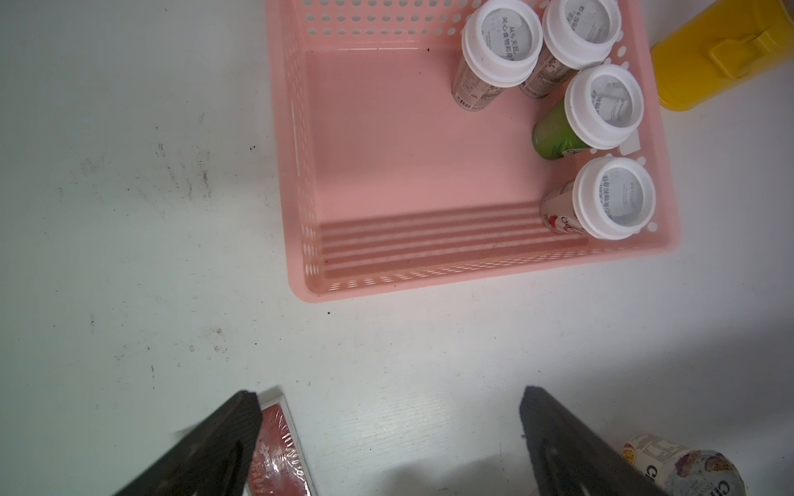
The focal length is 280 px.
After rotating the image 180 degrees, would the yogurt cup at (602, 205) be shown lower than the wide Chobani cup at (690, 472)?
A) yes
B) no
A
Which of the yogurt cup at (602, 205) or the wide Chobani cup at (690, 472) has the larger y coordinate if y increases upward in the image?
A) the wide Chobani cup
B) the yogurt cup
B
